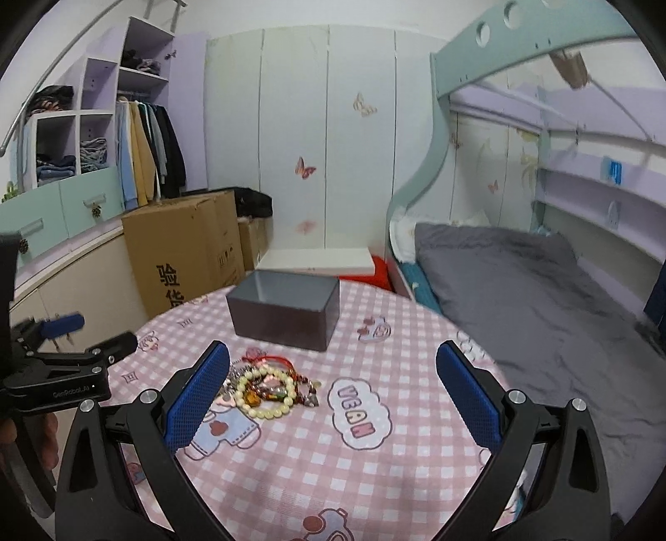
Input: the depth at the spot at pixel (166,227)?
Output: Close to 80 centimetres.
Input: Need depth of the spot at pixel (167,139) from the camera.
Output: The spot at pixel (167,139) sits about 107 centimetres away.
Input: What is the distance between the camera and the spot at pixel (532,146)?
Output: Its depth is about 122 centimetres.
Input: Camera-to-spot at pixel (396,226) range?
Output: The spot at pixel (396,226) sits about 143 centimetres away.
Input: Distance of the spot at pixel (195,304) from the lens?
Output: The depth is 43 centimetres.
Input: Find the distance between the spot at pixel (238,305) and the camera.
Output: Roughly 33 centimetres from the viewpoint.
